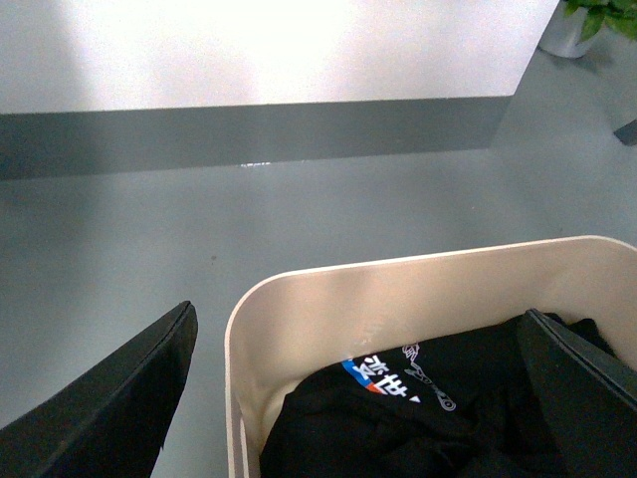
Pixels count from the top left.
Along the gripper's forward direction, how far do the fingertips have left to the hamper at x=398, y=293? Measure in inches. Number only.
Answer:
7.3
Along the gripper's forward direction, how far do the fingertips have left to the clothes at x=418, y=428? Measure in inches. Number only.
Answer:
6.4
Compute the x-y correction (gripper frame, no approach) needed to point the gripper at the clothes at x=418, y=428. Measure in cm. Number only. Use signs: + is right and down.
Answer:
8.7, 27.2
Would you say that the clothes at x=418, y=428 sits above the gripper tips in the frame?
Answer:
no
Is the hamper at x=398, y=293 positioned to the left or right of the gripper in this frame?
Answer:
right
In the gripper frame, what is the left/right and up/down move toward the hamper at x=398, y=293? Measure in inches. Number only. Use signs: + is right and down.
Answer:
2.2, 5.0
